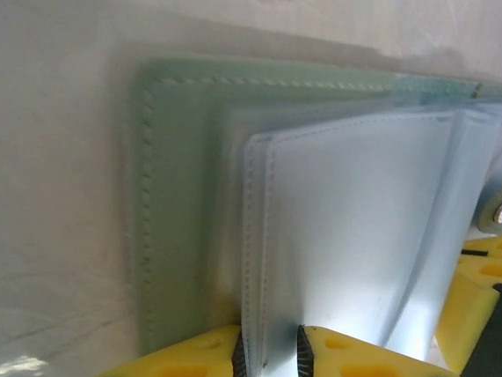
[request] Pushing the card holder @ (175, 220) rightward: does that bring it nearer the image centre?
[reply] Yes
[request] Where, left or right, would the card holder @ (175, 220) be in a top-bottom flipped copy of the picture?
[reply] Left
